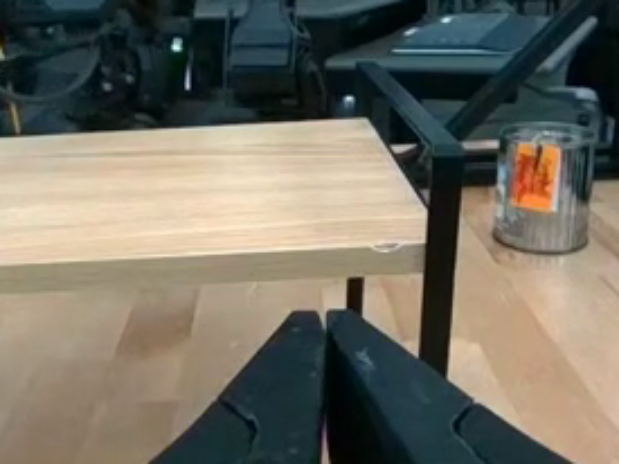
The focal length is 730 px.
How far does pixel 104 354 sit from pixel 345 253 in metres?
0.271

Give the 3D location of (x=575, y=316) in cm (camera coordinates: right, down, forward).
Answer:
(17.7, 5.6, 50.8)

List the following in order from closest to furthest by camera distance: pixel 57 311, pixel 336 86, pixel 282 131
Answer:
pixel 282 131 → pixel 57 311 → pixel 336 86

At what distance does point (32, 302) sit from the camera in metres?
0.540

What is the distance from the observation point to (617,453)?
0.377 meters

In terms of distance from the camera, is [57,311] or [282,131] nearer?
[282,131]

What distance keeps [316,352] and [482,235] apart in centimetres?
57.8

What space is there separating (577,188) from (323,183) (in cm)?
33.8

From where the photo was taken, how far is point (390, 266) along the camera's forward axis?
25.7 centimetres

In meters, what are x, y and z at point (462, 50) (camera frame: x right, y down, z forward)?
(0.237, -0.285, 1.159)

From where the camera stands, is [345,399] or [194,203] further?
[194,203]

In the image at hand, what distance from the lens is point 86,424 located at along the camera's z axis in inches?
15.80

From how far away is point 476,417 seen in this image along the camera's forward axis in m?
0.073

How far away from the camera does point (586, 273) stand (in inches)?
22.49

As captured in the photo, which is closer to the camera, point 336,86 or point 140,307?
point 140,307

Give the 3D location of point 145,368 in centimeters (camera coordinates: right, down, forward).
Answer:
(-10.4, 8.6, 45.5)

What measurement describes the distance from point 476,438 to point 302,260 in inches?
7.33

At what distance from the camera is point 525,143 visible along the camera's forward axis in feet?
1.942

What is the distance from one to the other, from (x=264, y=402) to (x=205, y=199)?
0.774 ft

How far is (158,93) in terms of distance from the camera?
0.509m

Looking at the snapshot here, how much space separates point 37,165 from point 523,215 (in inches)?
15.50

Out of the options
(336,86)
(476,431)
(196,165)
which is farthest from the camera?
(336,86)

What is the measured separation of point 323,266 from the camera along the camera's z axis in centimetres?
25.5
